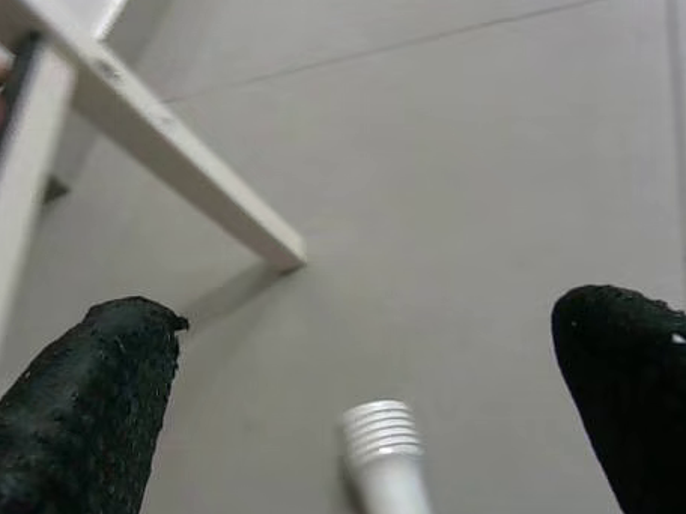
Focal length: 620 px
If you stretched a string from the surface at (72, 41) straight to the surface at (411, 468), how long would it be? Give it in millimetres. Answer: 329 mm.
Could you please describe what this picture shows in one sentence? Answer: Two dark, rough-surfaced gripper fingers reach over a pale grey tiled floor, with a white object with a ridged end between them and pale furniture legs at the upper left.
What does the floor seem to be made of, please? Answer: Large grey tiles
which one closer to camera, the surface at (324, 42) or the surface at (154, 146)? Answer: The surface at (154, 146).
How distant is the surface at (197, 172) from the white leg at (396, 502)? Give it in millimetres. Answer: 270 mm.
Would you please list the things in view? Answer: Gripper fingers, white ridged object, pale furniture legs, tiled floor
For this image, determine the depth of the white leg at (396, 502). Give it in millimetres. Answer: 383 mm.
